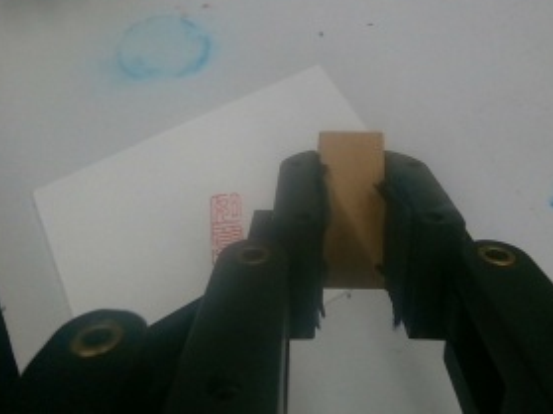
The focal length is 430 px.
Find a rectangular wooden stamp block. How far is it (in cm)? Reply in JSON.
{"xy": [351, 199], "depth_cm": 9.8}
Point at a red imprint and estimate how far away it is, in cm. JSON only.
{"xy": [224, 226], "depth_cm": 18.4}
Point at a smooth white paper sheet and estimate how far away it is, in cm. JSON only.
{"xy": [153, 207], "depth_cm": 18.6}
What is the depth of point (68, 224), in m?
0.18
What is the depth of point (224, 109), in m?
0.21
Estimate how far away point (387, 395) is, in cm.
15.7
